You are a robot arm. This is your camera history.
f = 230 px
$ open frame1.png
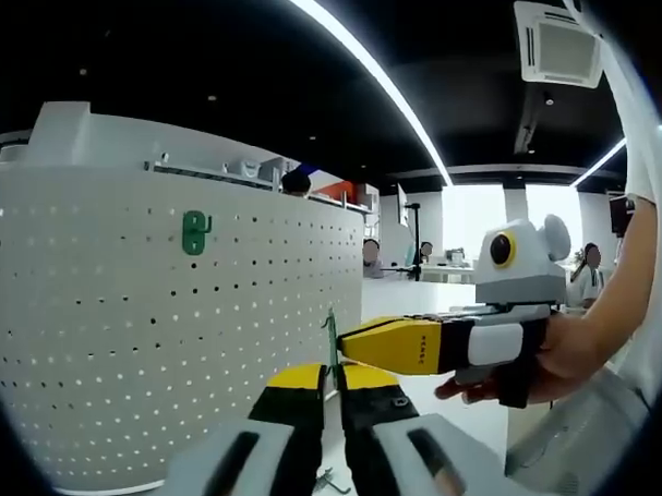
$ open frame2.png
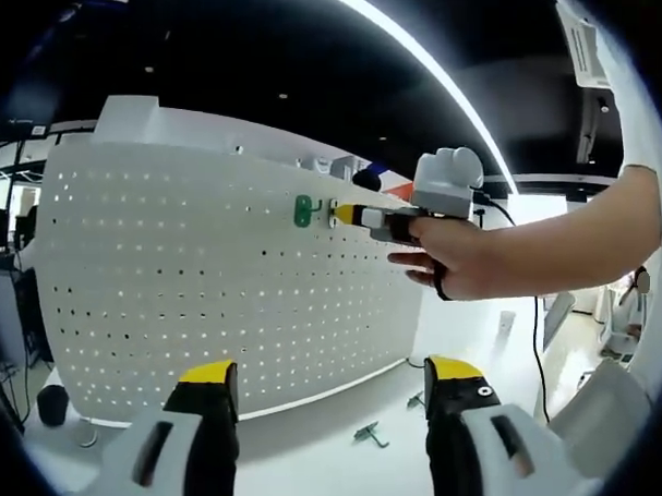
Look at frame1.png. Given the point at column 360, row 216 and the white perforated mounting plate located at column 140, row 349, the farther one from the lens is the point at column 360, row 216.
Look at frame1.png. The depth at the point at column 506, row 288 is 131 mm.
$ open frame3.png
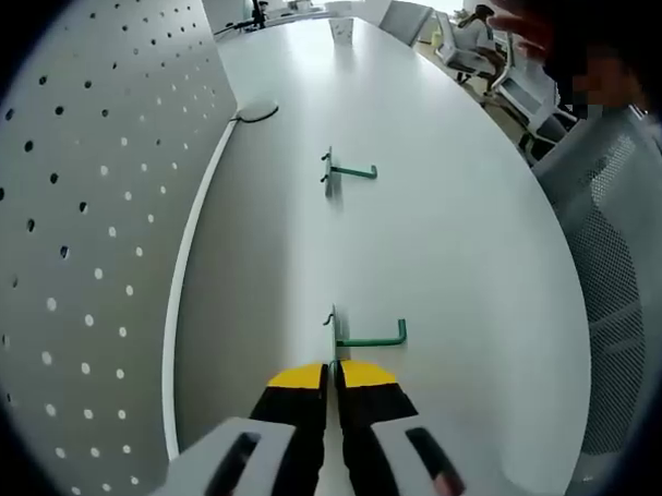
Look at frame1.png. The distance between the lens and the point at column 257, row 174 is 2696 mm.
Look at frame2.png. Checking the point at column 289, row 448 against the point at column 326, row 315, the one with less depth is the point at column 289, row 448.
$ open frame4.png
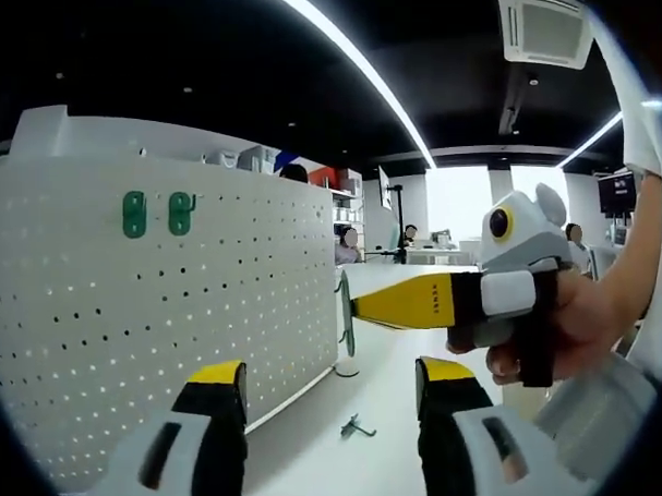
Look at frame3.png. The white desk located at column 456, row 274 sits 138 mm from the camera.
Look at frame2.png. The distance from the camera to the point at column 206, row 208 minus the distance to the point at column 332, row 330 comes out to -124 mm.
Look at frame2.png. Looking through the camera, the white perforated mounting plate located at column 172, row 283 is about 212 mm away.
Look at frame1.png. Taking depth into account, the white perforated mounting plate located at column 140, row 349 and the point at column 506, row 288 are 317 mm apart.
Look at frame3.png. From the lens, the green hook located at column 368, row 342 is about 123 mm away.
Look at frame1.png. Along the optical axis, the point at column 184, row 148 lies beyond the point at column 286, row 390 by 2071 mm.
